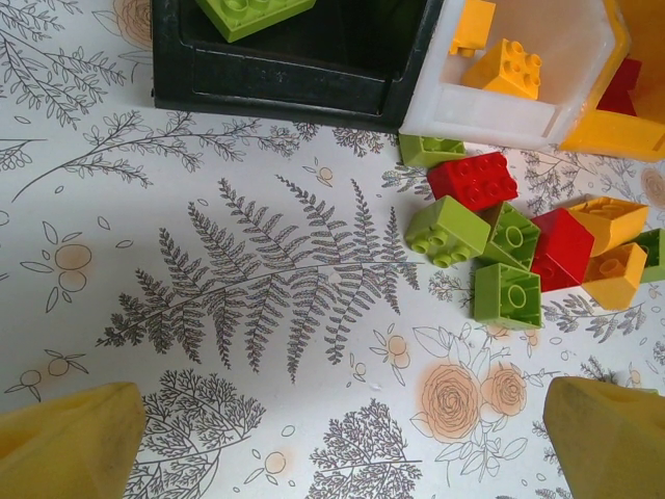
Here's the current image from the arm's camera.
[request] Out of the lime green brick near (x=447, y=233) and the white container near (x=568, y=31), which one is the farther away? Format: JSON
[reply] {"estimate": "white container"}
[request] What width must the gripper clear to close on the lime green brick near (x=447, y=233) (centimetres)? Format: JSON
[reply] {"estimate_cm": 4.0}
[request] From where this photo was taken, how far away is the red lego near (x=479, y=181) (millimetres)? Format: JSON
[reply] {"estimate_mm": 240}
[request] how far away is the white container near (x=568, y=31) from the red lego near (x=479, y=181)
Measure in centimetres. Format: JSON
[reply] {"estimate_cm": 10.8}
